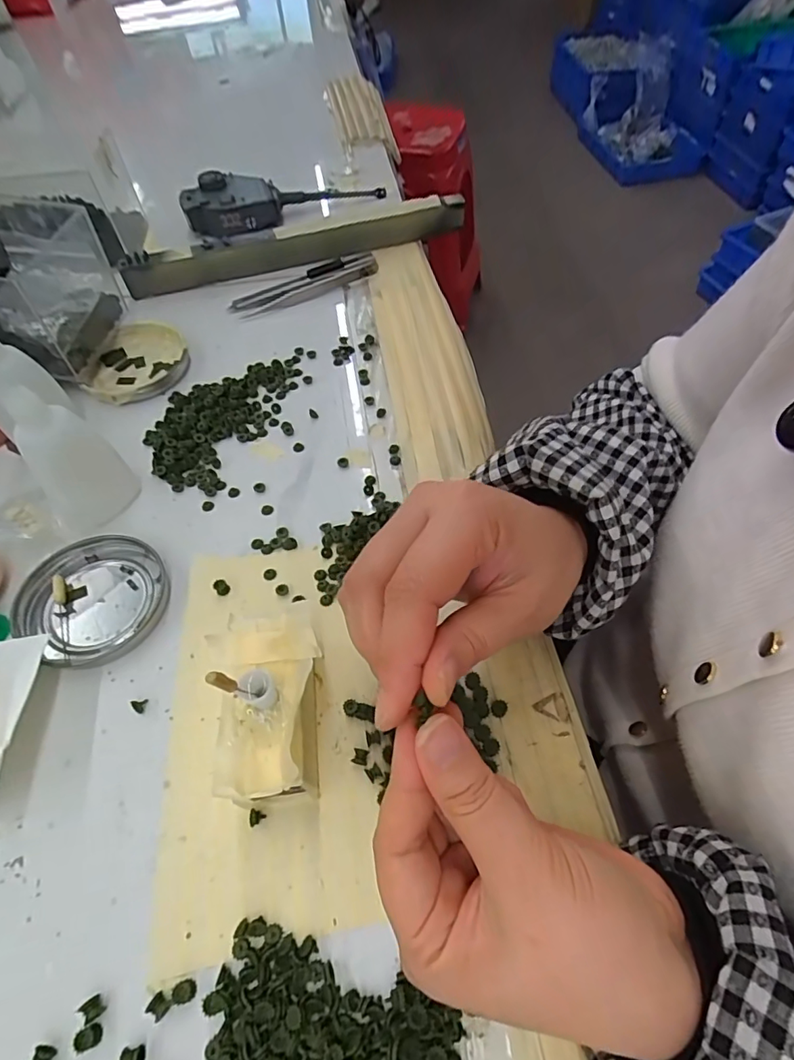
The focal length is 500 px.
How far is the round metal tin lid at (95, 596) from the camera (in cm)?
27.6
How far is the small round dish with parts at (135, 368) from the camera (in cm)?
37.6
